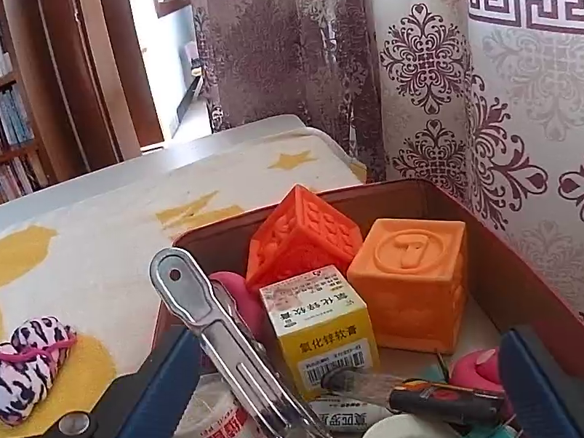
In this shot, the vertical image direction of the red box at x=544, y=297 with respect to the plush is up.
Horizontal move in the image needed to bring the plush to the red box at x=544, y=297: right.
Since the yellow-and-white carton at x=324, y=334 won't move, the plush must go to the right in the image to meet it.
